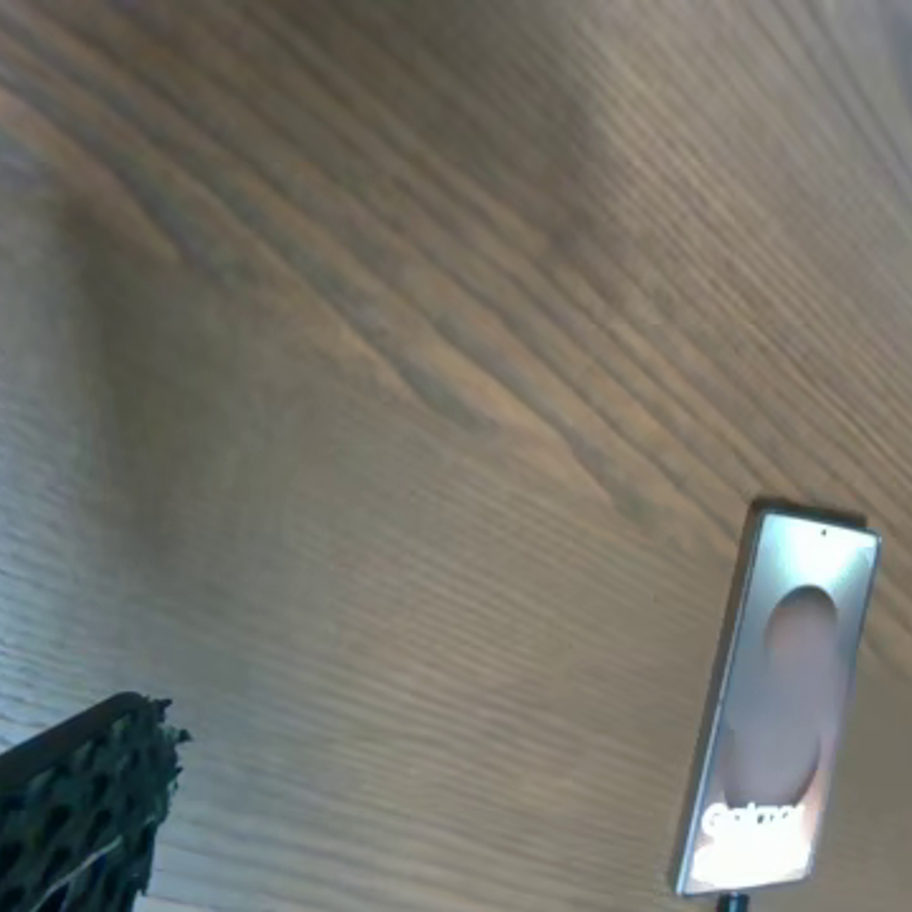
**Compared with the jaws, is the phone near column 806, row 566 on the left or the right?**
right

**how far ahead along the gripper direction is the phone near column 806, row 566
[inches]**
Close to 8.8 inches.

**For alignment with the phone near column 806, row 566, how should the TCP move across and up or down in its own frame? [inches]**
Go 3.8 inches right and 4.9 inches down.

